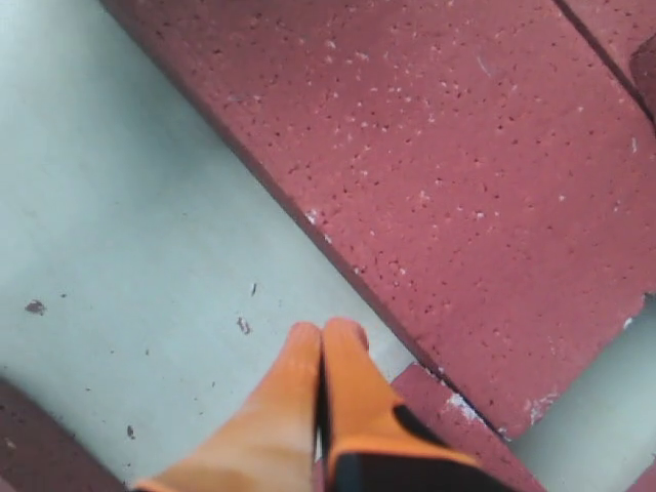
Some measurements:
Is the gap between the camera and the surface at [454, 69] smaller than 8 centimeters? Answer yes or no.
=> no
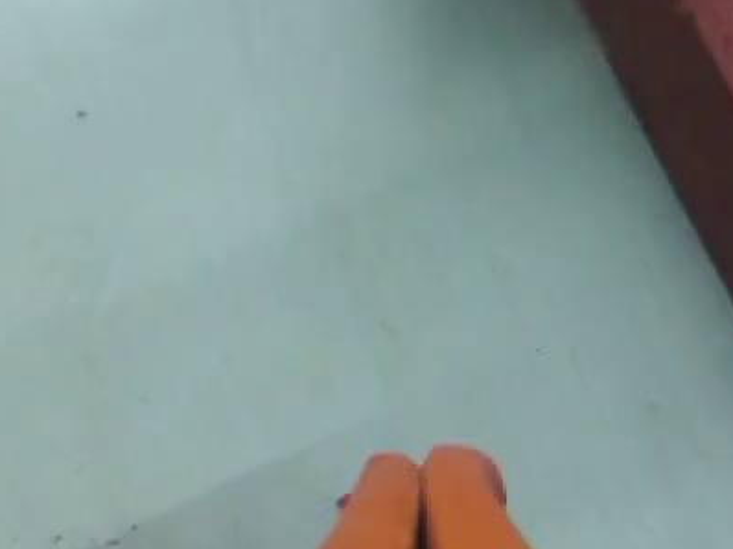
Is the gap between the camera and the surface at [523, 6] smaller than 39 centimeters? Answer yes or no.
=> yes
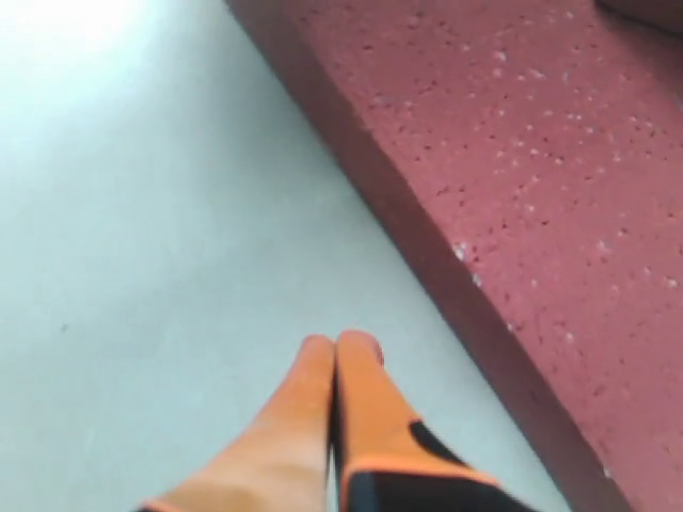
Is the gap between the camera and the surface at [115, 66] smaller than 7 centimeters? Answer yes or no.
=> no
